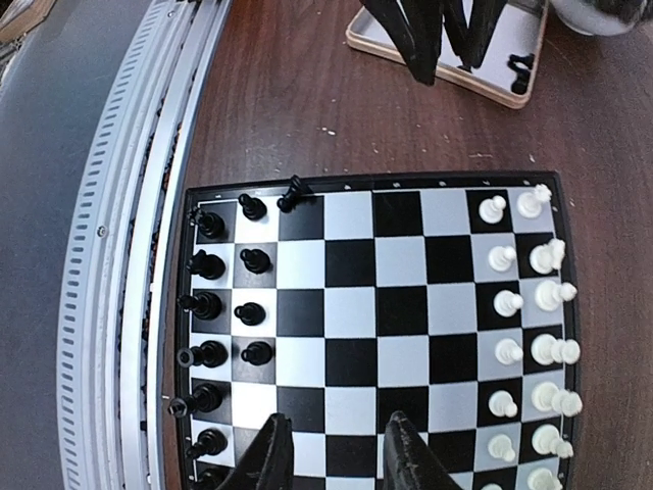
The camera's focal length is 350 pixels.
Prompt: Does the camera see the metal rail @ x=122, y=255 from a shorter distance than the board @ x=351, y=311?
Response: no

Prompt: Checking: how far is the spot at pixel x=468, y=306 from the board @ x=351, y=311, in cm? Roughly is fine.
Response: 7 cm

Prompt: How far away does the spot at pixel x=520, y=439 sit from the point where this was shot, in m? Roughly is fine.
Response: 0.18 m

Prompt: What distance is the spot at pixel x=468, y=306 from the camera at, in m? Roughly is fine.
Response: 0.20 m

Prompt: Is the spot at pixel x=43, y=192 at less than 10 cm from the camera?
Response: no

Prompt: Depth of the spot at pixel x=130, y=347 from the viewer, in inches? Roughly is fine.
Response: 10 in

